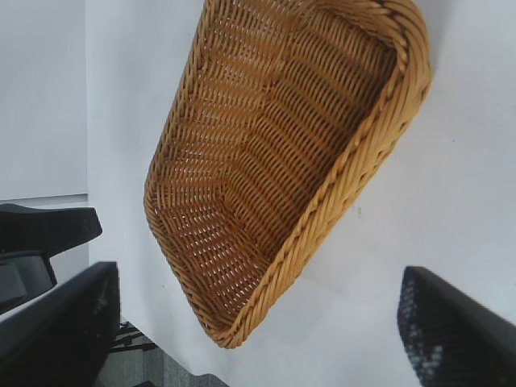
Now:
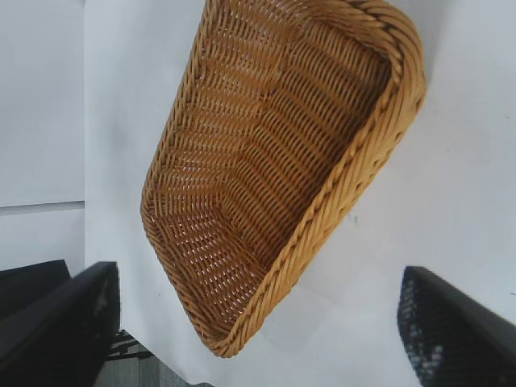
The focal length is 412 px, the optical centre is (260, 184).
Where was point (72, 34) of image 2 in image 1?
[74, 26]
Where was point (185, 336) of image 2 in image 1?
[188, 328]
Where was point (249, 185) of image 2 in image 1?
[252, 177]
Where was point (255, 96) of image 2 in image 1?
[258, 87]
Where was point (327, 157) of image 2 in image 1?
[331, 148]
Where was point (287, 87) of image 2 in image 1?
[290, 77]
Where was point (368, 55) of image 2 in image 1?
[373, 44]
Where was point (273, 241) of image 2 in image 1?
[276, 233]
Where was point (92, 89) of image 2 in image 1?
[94, 82]
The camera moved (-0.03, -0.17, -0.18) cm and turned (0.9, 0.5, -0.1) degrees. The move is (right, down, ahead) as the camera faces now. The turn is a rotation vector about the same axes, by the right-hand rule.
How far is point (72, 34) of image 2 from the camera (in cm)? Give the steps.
Match in image 1: (74, 26)
Lens distortion: small
Without the rotation = (74, 26) rotated by (-0.9, -0.5, 0.1) degrees = (71, 32)
Disparity in y = 32 - 34 = -2 px, too small to triangulate
Depth ≈ 66.9 cm
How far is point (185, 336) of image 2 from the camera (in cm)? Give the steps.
Match in image 1: (188, 328)
Lens distortion: small
Without the rotation = (188, 328) rotated by (-0.9, -0.5, 0.1) degrees = (184, 335)
Disparity in x = 184 - 185 = -1 px, too small to triangulate
Depth ≈ 47.8 cm
